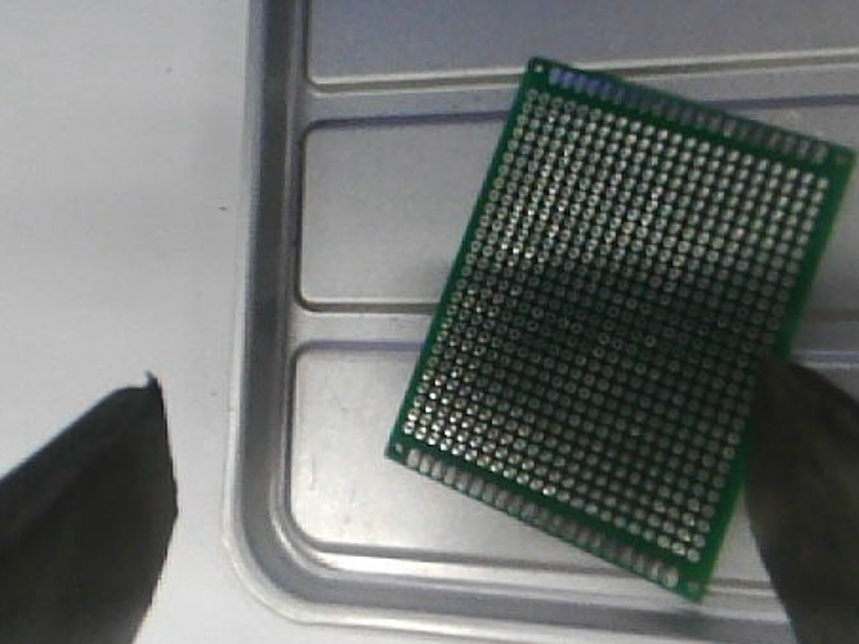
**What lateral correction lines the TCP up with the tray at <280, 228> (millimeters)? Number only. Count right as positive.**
-36

